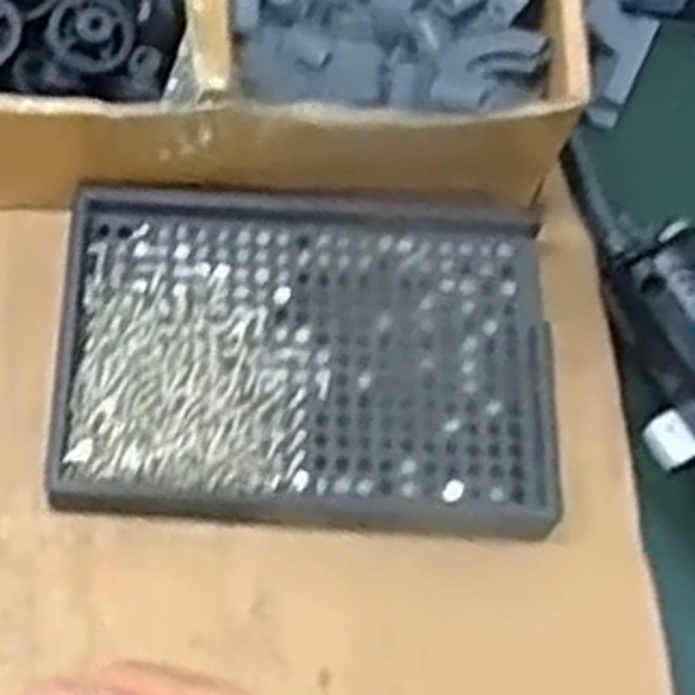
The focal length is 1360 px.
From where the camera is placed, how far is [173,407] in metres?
0.373

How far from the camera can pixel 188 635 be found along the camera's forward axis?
14.77 inches

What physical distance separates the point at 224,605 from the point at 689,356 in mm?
143

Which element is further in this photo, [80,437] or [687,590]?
[687,590]

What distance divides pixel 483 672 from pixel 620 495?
2.42 inches

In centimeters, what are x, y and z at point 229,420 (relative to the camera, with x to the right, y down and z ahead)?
(-3.2, 2.0, 37.4)

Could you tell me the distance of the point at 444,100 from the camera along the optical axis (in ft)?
1.161

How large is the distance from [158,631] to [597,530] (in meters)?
0.123

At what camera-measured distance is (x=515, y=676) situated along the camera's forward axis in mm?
382

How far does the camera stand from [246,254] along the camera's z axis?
392 mm

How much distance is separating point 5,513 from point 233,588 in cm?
6.6

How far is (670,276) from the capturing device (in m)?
0.390

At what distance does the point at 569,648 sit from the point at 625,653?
0.047 ft

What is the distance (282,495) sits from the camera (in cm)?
37.2

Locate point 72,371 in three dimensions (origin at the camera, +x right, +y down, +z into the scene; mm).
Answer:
(-75, 7, 370)

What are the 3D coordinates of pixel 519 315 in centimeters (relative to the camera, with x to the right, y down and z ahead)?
(4.8, -1.0, 39.5)

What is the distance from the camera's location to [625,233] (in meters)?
0.403

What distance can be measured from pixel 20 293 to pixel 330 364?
94 millimetres

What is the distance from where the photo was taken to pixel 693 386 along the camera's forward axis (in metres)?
0.388

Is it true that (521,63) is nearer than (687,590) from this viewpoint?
Yes
